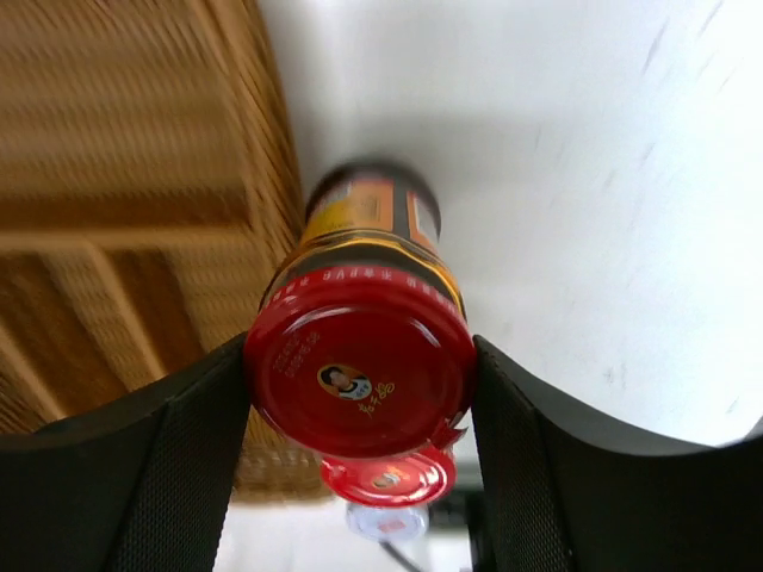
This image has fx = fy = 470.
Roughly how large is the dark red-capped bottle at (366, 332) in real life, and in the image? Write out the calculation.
Actual size ≈ 17.7 cm
Edge pixels: (332, 488), (404, 167)
Apparent size = sqrt((404 - 332)^2 + (488 - 167)^2) = 329 px
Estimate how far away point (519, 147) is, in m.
0.26
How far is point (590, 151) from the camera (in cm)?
25.6
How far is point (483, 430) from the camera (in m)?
0.12
